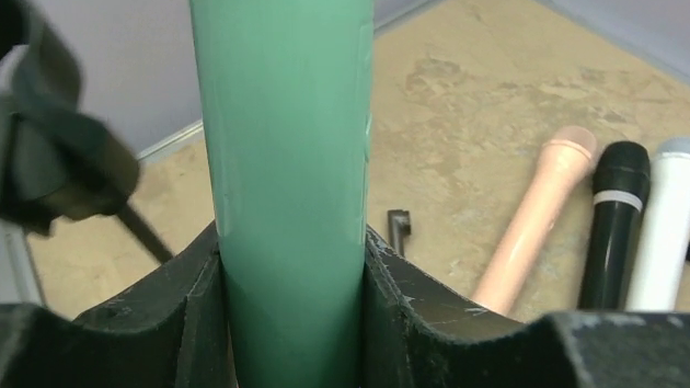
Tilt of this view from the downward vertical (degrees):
33
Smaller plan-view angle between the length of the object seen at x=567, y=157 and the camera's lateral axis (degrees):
54
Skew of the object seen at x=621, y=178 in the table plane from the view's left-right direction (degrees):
70
